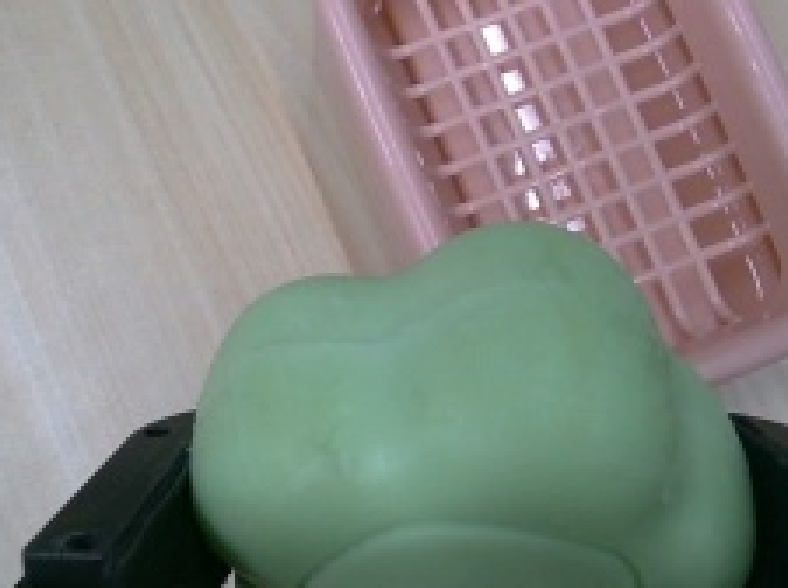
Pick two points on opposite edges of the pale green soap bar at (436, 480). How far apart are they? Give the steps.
Actual span ≈ 5.6 cm
Opposite edges: (217, 543), (716, 401)
Apparent span = √((716 - 217)² + (543 - 401)²) = 519 px
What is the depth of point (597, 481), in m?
0.066
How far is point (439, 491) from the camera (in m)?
0.067
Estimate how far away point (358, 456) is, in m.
0.069
